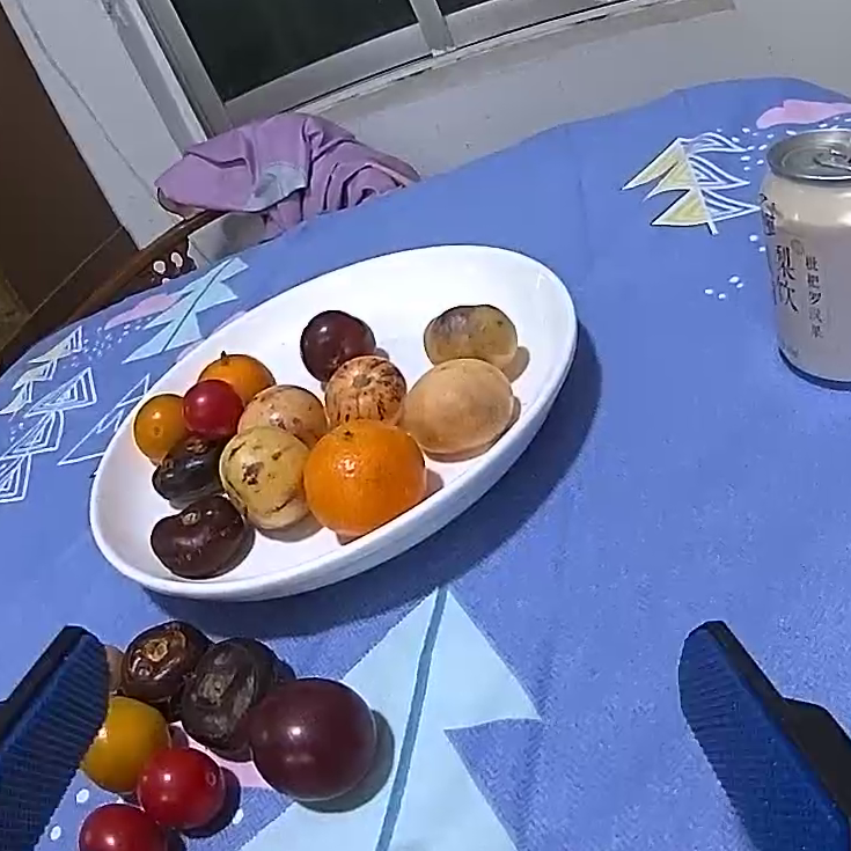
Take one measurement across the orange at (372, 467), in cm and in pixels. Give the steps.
True span ≈ 4.8 cm
Opposite edges: (308, 504), (416, 443)
Apparent span = √((416 − 308)² + (504 − 443)²) = 124 px
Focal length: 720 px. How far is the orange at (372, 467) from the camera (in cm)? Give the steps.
Depth = focal length × true span ÷ apparent span = 720 × 4.8 ÷ 124 = 27.9 cm
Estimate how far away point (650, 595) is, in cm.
22.2
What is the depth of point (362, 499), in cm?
26.1
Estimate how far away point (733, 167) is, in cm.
41.4
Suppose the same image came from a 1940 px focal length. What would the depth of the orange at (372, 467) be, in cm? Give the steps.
Depth = focal length × true span ÷ apparent span = 1940 × 4.8 ÷ 124 = 75.1 cm
